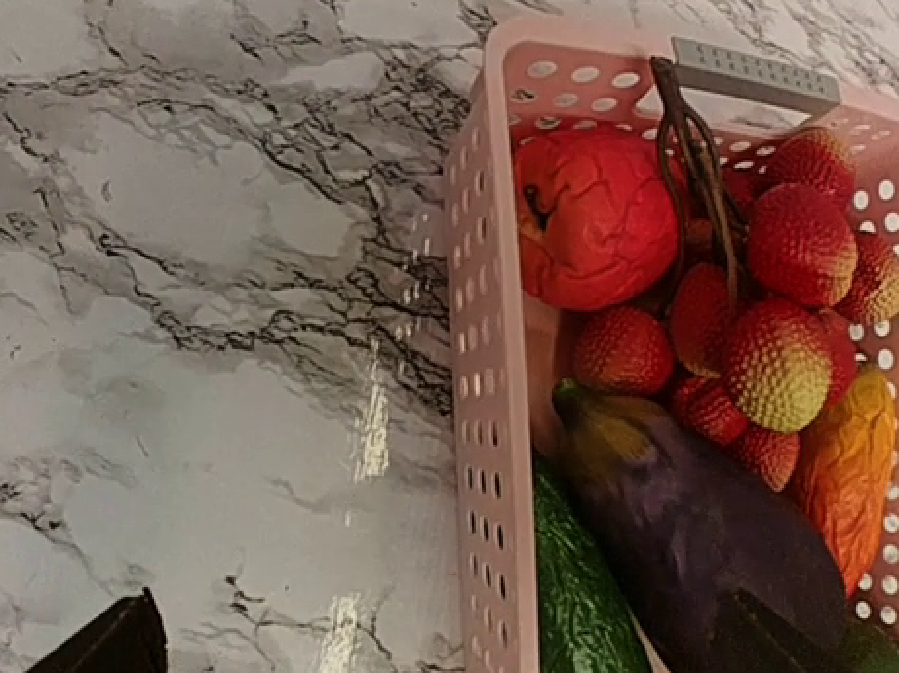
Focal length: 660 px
If you listed the objects in the order a Hebrew reader scans a line, which comes last, the orange-red fruit at 845,471 or the wrinkled red tomato at 595,217? Answer in JSON. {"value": "the wrinkled red tomato"}
Suppose the orange-red fruit at 845,471 gets towed away from the dark green cucumber at 591,656. Which side of the orange-red fruit at 845,471 is at the front, left or right? Answer in JSON. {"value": "right"}
If the picture stays fixed, which way must the frame move to put the dark green cucumber at 591,656 in the centre, left or right? Answer in JSON. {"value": "right"}
Rotating the picture 90 degrees counterclockwise, which would sit farther right, the dark green cucumber at 591,656 or the wrinkled red tomato at 595,217? Answer in JSON. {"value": "the dark green cucumber"}
Suppose the image is rotated 180 degrees. Which of the wrinkled red tomato at 595,217 or the smooth purple eggplant at 699,529 would end up nearer the top edge? Answer in JSON. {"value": "the smooth purple eggplant"}
